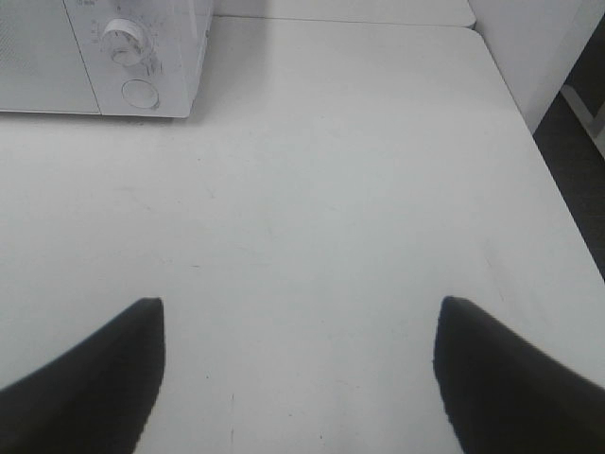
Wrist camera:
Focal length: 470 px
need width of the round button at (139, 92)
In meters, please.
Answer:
Approx. 0.036 meters
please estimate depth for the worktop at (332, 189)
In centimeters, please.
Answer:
Approx. 47.3 centimeters
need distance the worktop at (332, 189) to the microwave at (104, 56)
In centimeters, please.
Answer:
Approx. 25.1 centimeters
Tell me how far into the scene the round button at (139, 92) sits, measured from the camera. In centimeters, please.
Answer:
Approx. 48.1 centimeters
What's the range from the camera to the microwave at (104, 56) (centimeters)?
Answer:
Approx. 44.9 centimeters
